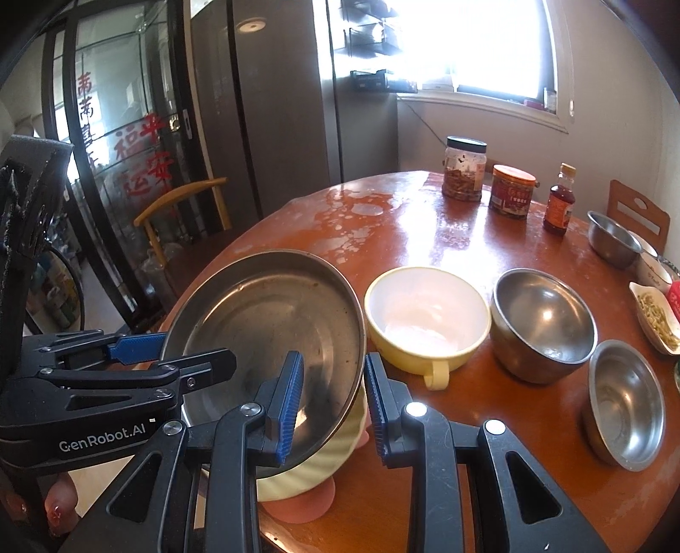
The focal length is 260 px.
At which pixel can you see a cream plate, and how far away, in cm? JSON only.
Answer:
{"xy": [315, 464], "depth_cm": 13.0}

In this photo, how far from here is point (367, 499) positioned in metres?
0.138

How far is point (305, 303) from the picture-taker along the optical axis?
0.163 meters

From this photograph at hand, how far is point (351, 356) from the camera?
13.3 centimetres

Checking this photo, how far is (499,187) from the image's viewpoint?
442mm

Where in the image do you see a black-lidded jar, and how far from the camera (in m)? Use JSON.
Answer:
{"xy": [463, 170], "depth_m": 0.476}

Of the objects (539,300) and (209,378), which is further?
(539,300)

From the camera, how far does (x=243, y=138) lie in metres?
1.046

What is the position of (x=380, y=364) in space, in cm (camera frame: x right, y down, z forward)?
(2.0, 3.2, 11.2)

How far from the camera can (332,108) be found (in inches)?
30.68

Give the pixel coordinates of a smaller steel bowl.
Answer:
[625,404]

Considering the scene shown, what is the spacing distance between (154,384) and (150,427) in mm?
24

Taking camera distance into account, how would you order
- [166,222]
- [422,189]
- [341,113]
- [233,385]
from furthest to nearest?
1. [166,222]
2. [341,113]
3. [422,189]
4. [233,385]

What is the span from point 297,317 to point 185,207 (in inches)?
67.40

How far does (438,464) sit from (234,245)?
43.0 centimetres

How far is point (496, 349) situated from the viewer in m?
0.193

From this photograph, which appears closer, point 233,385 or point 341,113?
point 233,385

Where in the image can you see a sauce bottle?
(561, 200)

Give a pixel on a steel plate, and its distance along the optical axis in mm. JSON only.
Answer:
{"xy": [272, 323], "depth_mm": 163}

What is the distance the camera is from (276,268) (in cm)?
17.5

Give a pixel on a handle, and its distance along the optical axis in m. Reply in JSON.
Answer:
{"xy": [437, 375], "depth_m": 0.171}

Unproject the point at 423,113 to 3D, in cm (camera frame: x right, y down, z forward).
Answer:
(46.3, -93.8, 110.1)

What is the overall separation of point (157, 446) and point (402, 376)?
198 mm
